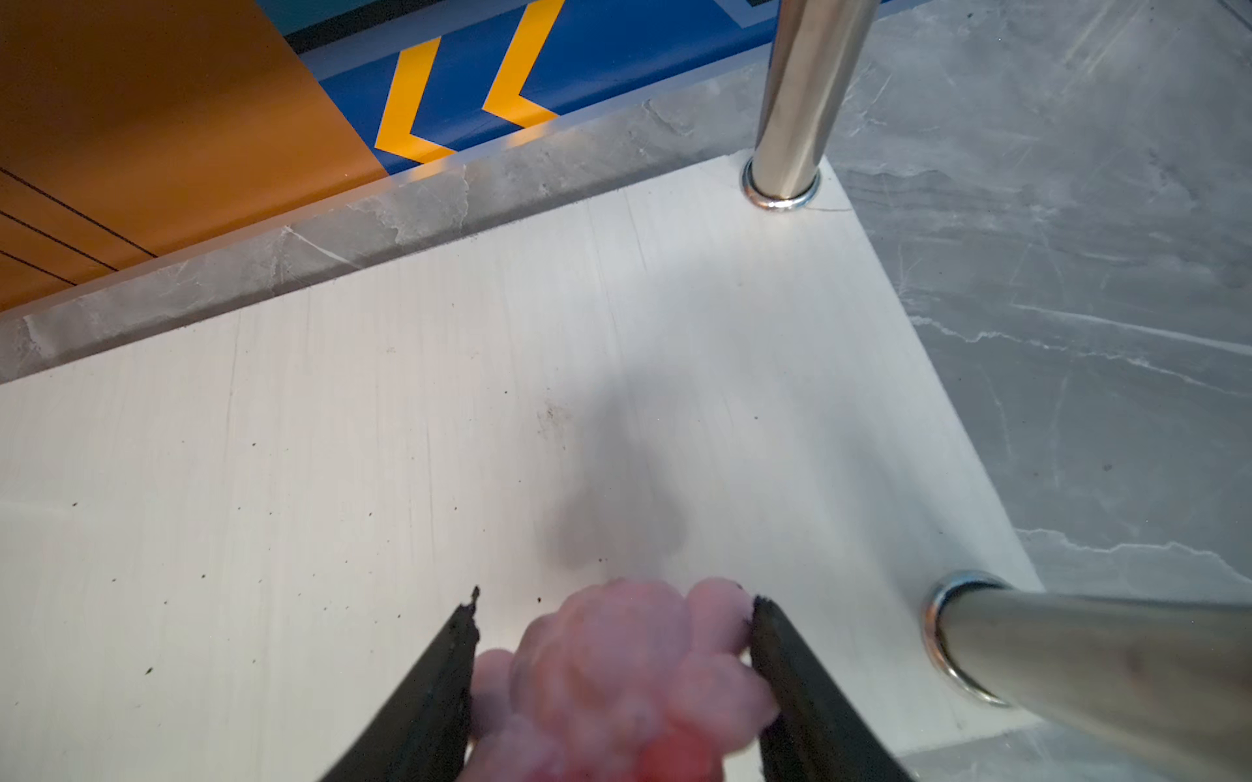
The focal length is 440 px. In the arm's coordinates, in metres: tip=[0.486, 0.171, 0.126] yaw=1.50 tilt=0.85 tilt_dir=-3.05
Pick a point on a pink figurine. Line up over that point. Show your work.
Pink figurine: at (611, 676)
Where the gripper would land: (606, 629)
Error right in the image ≈ 0.004 m
Error up in the image ≈ -0.004 m
Image right, in the arm's axes = (cos(yaw), sin(yaw)) = (cos(1.50), sin(1.50)) = (0.071, 0.997)
Image up, in the arm's axes = (-sin(yaw), cos(yaw)) = (-0.997, 0.071)
Move = error right * image right + error up * image up = 0.004 * (0.071, 0.997) + (-0.004) * (-0.997, 0.071) = (0.004, 0.004) m
Target = tip + move = (0.486, 0.171) + (0.004, 0.004) = (0.490, 0.175) m
Distance to move = sqrt(0.004^2 + 0.004^2) = 0.006 m
Lined up to begin with (within 0.02 m)? 0.006 < 0.02, so yes
